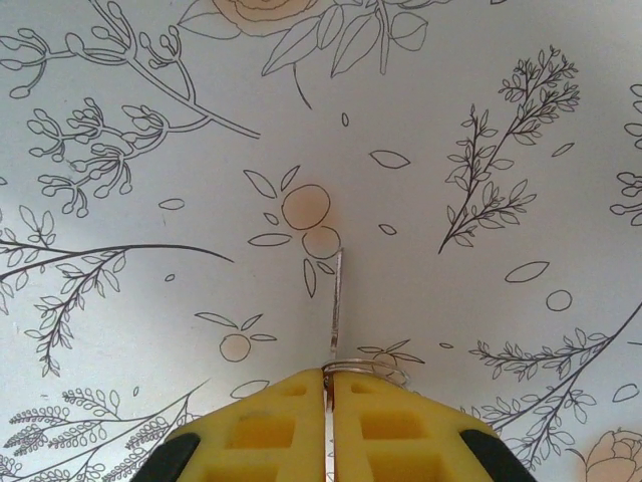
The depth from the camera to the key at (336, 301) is 10.3 centimeters.
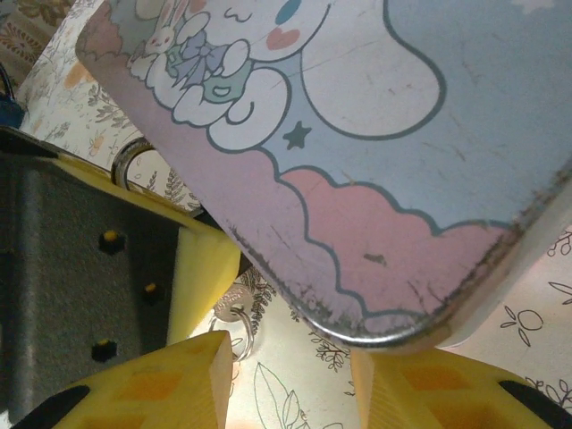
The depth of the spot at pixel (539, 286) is 9.9 centimeters.
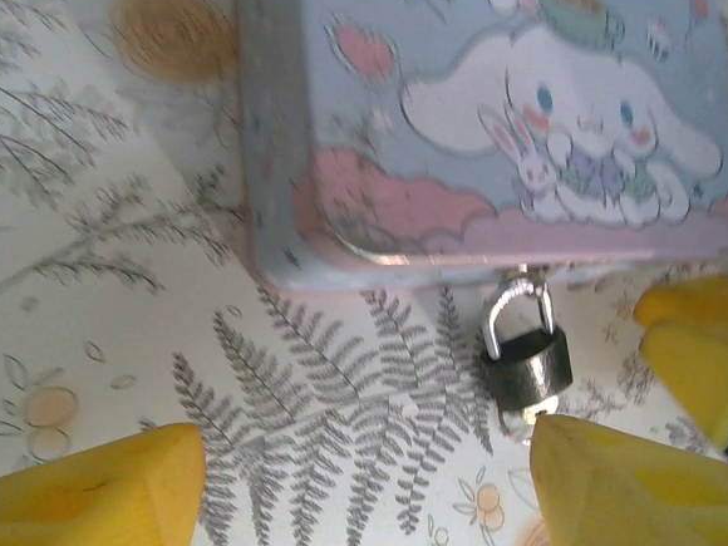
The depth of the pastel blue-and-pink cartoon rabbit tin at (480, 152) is 12.3 centimeters.
